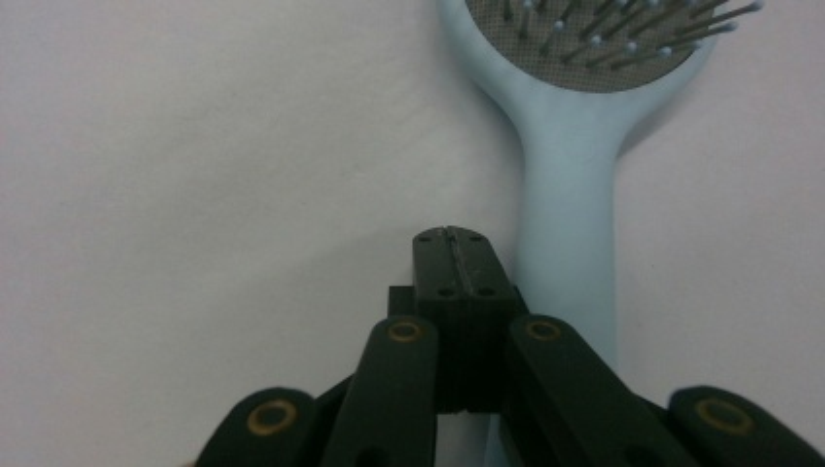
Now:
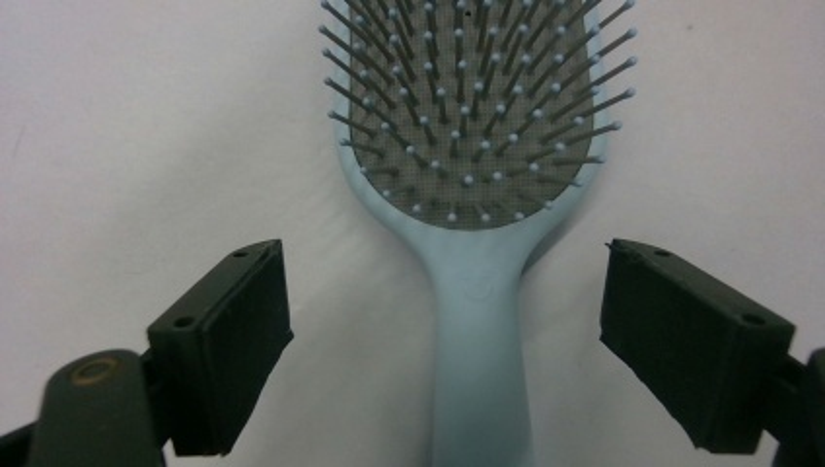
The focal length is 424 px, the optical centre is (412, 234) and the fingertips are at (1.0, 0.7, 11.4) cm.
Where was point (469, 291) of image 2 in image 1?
[573, 152]
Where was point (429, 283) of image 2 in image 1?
[520, 154]
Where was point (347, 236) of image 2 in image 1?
[426, 109]
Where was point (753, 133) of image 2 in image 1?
out of view
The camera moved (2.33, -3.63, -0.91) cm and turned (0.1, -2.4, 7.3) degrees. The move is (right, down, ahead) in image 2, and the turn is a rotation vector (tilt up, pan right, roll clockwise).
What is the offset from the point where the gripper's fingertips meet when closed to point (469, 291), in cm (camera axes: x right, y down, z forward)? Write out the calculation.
Same point in image 1: (573, 152)
Lens distortion: small
Without the rotation = (573, 152) rotated by (-0.1, 2.4, -7.3) degrees = (582, 130)
Shift in y = 130 - 291 = -161 px
Pixels from centre = 130 - 234 = -104 px
Depth = (focal length · move down - pixels from centre · move ahead) / shift = (424 · (-3.63) - (-104) · (-0.91)) / (-161) = (-1539.12 - 94.64) / (-161) = -1633.76 / (-161) = 10.1 cm
Right of the camera = (x - centre x) · depth / focal length = (469 - 412) · 10.1 / 424 = 1.4 cm
Down from the camera = (y - centre y) · depth / focal length = (291 - 234) · 10.1 / 424 = 1.4 cm
From the fingertips = (right, down, depth) - fingertips = (1.4, 1.4, 10.1) - (1.0, 0.7, 11.4) = (0.4, 0.7, -1.3) cm
Between the fingers? yes
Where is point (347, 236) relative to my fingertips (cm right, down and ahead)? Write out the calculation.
Same point in image 1: (426, 109)
Lens distortion: small
Without the rotation = (426, 109) rotated by (-0.1, 2.4, -7.3) degrees = (428, 108)
Shift in y = 108 - 236 = -128 px
Pixels from centre = 108 - 234 = -126 px
Depth = (focal length · move down - pixels from centre · move ahead) / shift = (424 · (-3.63) - (-126) · (-0.91)) / (-128) = (-1539.12 - 114.66) / (-128) = -1653.78 / (-128) = 12.9 cm
Right of the camera = (x - centre x) · depth / focal length = (347 - 412) · 12.9 / 424 = -2.0 cm
Down from the camera = (y - centre y) · depth / focal length = (236 - 234) · 12.9 / 424 = 0.1 cm
From the fingertips = (right, down, depth) - fingertips = (-2.0, 0.1, 12.9) - (1.0, 0.7, 11.4) = (-3.0, -0.6, 1.5) cm
Between the fingers? no
